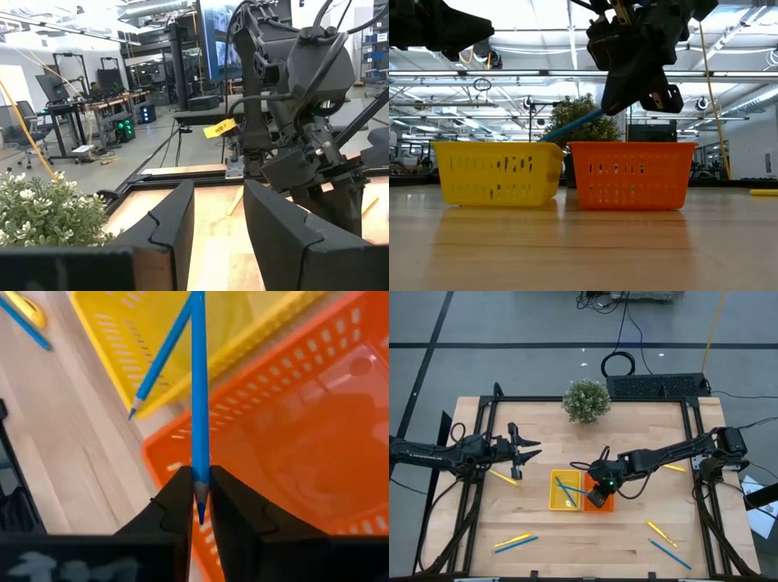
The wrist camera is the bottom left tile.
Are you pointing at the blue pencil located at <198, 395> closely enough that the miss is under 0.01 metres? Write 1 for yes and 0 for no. 0
